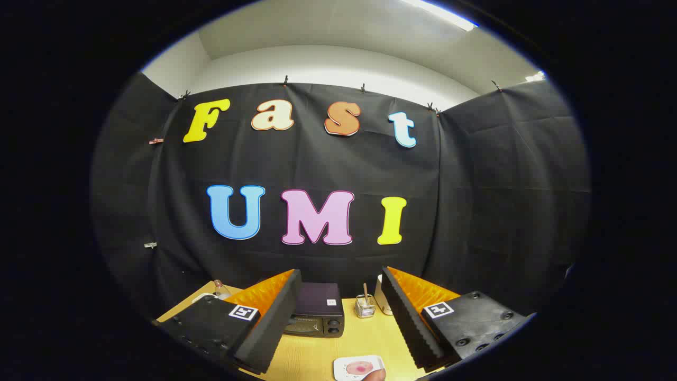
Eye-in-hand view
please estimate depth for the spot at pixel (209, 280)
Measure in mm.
670 mm.
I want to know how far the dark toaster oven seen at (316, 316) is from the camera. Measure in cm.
38.3 cm.
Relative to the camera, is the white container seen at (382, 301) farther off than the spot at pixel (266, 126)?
No.
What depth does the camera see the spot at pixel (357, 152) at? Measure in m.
0.912 m.
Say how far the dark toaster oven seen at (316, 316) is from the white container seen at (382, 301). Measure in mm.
384 mm.
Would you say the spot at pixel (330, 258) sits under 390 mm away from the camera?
No.
